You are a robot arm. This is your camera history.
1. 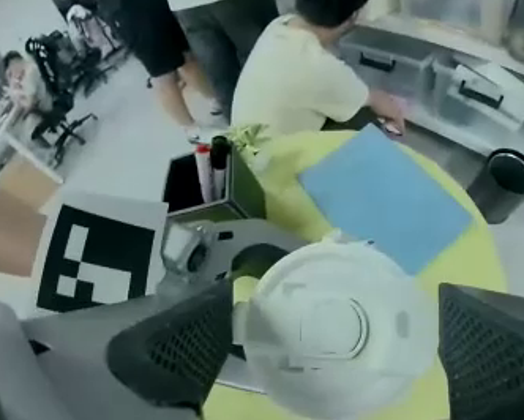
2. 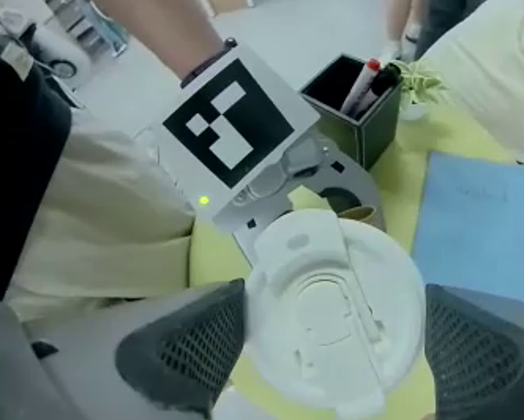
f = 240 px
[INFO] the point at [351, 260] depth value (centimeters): 9.9
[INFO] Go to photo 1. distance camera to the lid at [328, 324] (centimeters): 9.9
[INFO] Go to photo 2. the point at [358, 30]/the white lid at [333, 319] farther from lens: point at [358, 30]
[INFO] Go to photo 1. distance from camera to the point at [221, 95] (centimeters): 101.8
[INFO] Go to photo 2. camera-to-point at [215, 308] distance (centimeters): 8.7
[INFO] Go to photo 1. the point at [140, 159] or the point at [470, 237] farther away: point at [140, 159]
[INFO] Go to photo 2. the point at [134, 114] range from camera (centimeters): 190.3
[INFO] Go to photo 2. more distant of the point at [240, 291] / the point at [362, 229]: point at [240, 291]
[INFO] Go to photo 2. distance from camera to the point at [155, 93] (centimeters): 191.5
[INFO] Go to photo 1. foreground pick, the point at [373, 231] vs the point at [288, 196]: point at [373, 231]
